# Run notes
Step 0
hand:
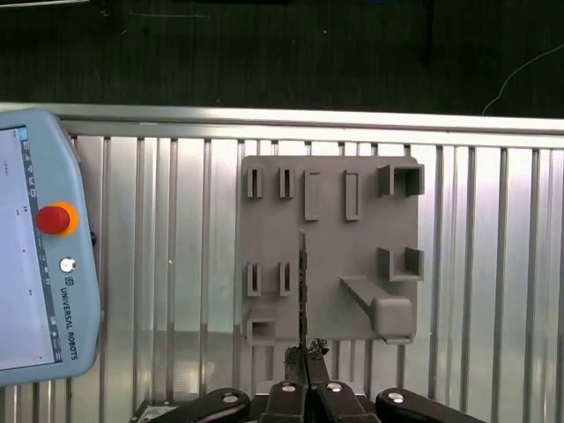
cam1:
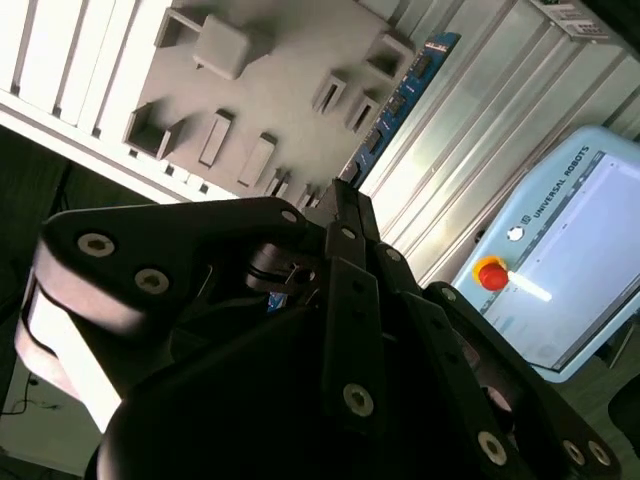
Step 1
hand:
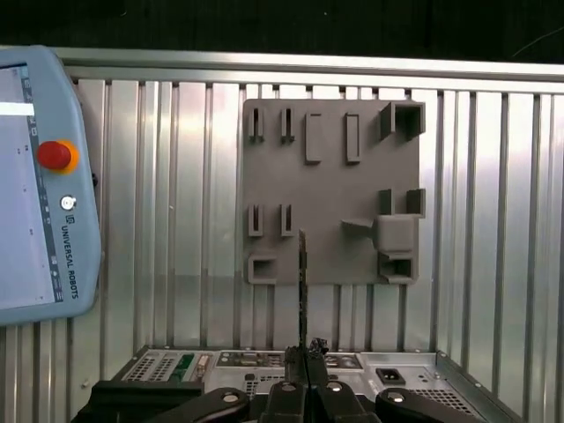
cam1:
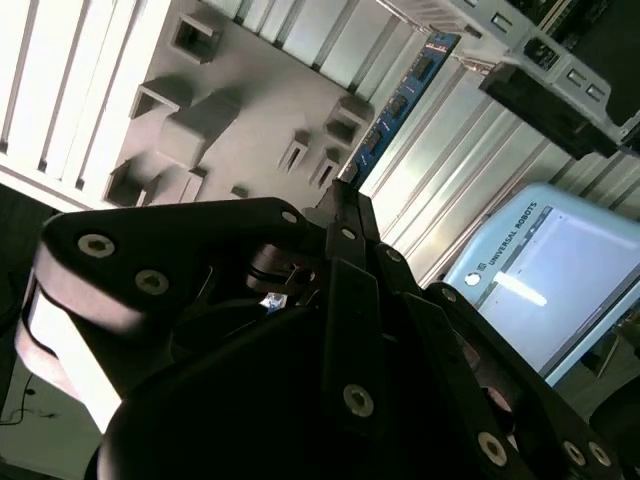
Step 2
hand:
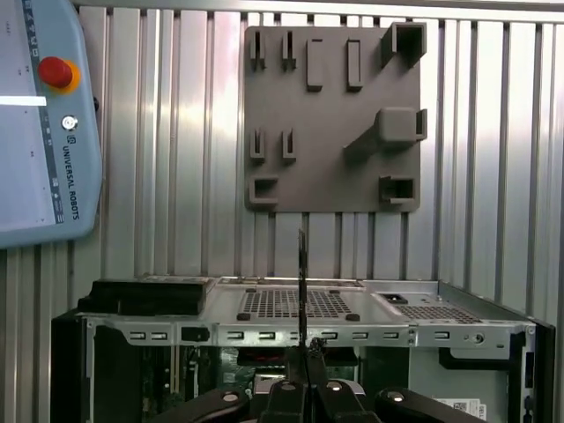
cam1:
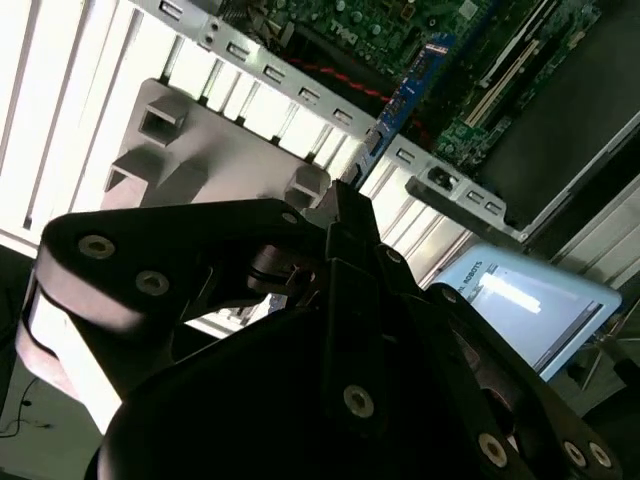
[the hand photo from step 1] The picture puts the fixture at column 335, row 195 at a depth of 41.0 cm.
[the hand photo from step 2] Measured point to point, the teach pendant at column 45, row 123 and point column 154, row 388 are 31.7 cm apart.
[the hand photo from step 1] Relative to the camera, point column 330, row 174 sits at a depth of 40.9 cm.
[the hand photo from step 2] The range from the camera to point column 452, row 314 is 32.6 cm.
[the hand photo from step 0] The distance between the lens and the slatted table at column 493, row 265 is 42.1 cm.
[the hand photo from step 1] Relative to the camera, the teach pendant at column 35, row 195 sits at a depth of 37.5 cm.
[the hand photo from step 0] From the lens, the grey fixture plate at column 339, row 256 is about 41.1 cm away.
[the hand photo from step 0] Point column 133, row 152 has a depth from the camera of 40.9 cm.
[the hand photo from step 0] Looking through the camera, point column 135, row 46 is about 118.7 cm away.
